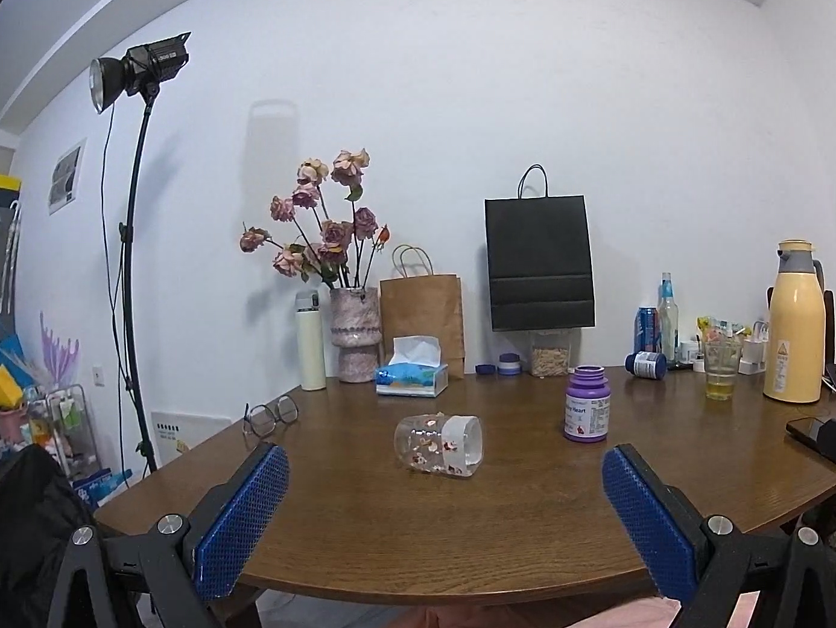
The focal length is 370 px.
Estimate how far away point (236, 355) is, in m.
1.047
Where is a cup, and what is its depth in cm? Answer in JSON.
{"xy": [723, 357], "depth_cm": 56.7}
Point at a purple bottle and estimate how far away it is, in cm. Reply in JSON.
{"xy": [589, 392], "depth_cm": 46.6}
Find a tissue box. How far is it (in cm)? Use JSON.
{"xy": [402, 379], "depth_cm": 76.9}
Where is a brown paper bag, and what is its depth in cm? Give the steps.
Position in the image: (421, 303)
Edge pixels: (381, 314), (461, 310)
Span in pixels = √((461 − 381)² + (314 − 310)²) = 80 px
True span ≈ 21.1 cm
Distance = focal length × true span / span in pixels = 370 × 21.1 / 80 = 97.6 cm
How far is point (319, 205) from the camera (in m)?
0.961
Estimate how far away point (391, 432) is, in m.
0.564
